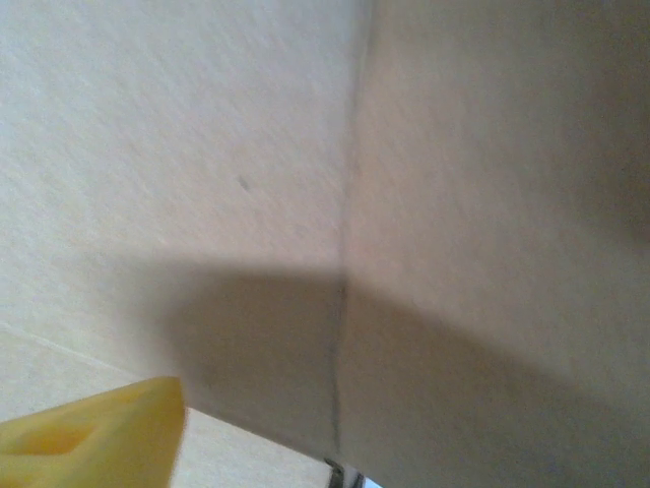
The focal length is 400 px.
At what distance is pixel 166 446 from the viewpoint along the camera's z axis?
0.281 feet

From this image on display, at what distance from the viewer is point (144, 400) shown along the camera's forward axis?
79 mm

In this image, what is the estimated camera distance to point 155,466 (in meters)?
0.08

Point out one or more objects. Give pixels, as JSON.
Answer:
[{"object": "cardboard", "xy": [406, 203]}]

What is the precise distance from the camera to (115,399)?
80mm

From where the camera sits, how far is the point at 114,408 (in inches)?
2.95

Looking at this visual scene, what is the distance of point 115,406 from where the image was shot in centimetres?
7.6

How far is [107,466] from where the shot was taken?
6.5 centimetres

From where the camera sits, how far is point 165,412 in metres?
0.09

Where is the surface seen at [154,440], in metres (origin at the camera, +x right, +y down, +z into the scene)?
(-0.034, 0.039, 0.081)
